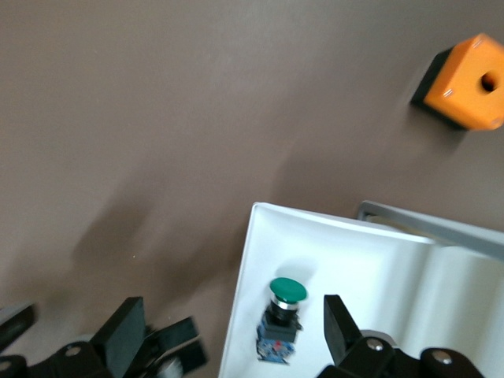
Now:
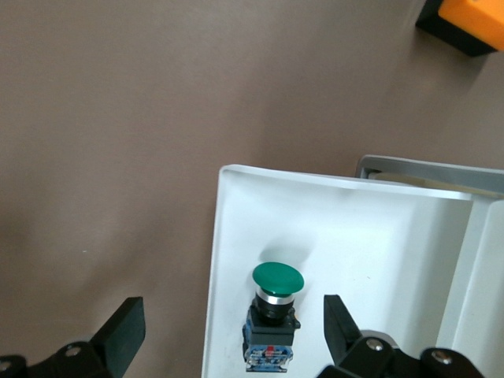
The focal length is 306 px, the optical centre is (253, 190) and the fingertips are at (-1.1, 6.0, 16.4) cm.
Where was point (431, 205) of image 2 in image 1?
[410, 246]
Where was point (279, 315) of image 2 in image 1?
[287, 318]
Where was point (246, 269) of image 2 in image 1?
[264, 281]
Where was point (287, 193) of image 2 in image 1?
[301, 226]
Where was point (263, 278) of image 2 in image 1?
[277, 288]
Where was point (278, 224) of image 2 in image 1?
[291, 249]
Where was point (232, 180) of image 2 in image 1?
[260, 214]
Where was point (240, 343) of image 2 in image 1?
[254, 340]
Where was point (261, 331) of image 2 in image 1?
[272, 328]
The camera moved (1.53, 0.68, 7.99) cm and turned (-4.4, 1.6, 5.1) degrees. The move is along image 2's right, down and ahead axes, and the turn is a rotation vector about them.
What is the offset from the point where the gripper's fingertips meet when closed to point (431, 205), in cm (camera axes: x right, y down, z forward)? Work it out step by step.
Match in image 1: (410, 246)
Lens distortion: small
With the camera's turn undone = (410, 246) rotated by (4.4, -1.6, -5.1) degrees = (401, 208)
Shift in x = 401 - 431 = -30 px
Pixels from centre = 401 - 253 = 148 px
Depth = (focal length · move right - pixels from centre · move ahead) / shift = (306 · 1.53 - 148 · 7.99) / (-30) = (468.18 - 1182.52) / (-30) = -714.34 / (-30) = 23.8 cm
Right of the camera = (x - centre x) · depth / focal length = (431 - 253) · 23.8 / 306 = 13.8 cm
Down from the camera = (y - centre y) · depth / focal length = (205 - 190) · 23.8 / 306 = 1.2 cm
Offset = (right, down, depth) - fingertips = (13.8, 1.2, 23.8) - (-1.1, 6.0, 16.4) = (14.9, -4.8, 7.4) cm
Would closing now pinch that exact spot? no
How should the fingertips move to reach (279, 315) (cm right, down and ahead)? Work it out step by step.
Match in image 1: (287, 318)
Lens distortion: small
With the camera's turn undone = (287, 318) rotated by (4.4, -1.6, -5.1) degrees = (287, 288)
Shift in y = 288 - 315 = -27 px
Pixels from centre = 288 - 190 = 98 px
Depth = (focal length · move down - pixels from centre · move ahead) / shift = (306 · 0.68 - 98 · 7.99) / (-27) = (208.08 - 783.02) / (-27) = -574.94 / (-27) = 21.3 cm
Right of the camera = (x - centre x) · depth / focal length = (279 - 253) · 21.3 / 306 = 1.8 cm
Down from the camera = (y - centre y) · depth / focal length = (315 - 190) · 21.3 / 306 = 8.7 cm
Offset = (right, down, depth) - fingertips = (1.8, 8.7, 21.3) - (-1.1, 6.0, 16.4) = (2.9, 2.7, 4.9) cm
Would closing now pinch that exact spot? no
